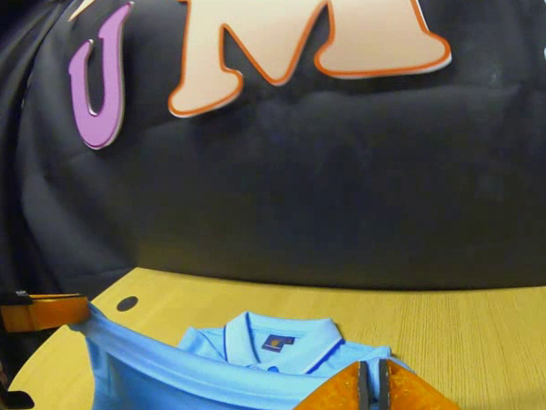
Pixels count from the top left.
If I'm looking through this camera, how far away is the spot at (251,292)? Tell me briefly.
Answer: Maybe 48.2 centimetres.
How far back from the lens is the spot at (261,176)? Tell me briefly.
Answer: It's roughly 39.2 centimetres from the lens.
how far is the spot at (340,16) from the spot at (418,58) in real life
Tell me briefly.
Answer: Around 11.0 centimetres.
